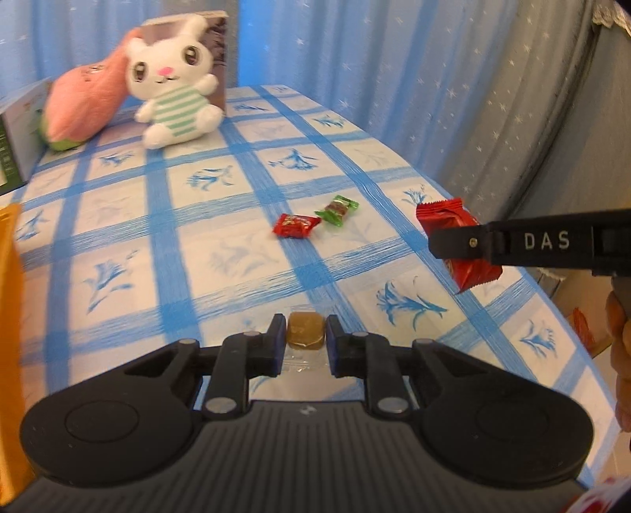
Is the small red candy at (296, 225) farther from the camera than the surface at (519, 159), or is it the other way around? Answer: That's the surface at (519, 159).
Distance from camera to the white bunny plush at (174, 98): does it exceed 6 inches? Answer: Yes.
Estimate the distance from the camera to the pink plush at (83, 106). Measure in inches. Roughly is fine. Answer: It's about 12 inches away.
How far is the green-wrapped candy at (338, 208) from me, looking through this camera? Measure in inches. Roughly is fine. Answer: 12 inches or so.
